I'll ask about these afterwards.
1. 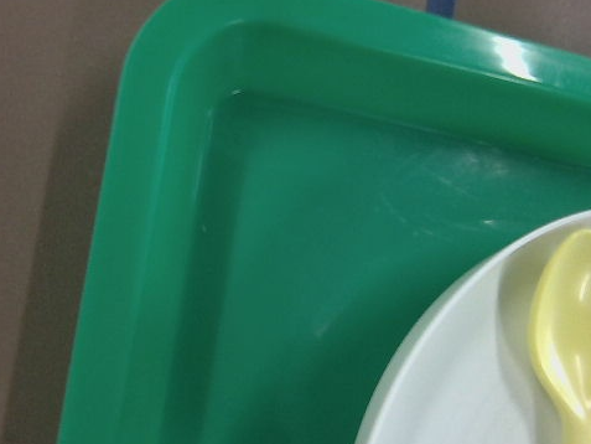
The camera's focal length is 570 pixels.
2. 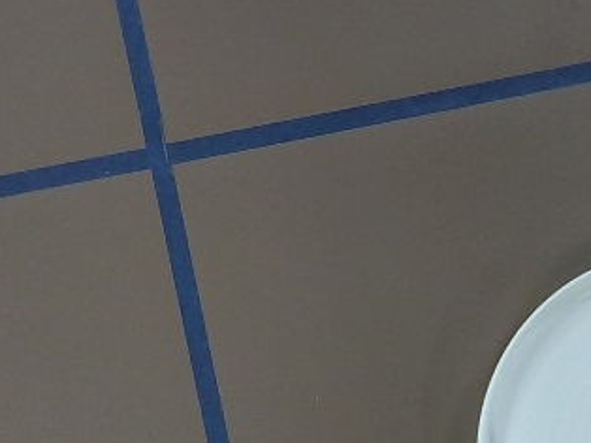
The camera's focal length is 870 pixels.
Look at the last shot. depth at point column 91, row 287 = 39.8 cm
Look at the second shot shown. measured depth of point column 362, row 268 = 40.5 cm
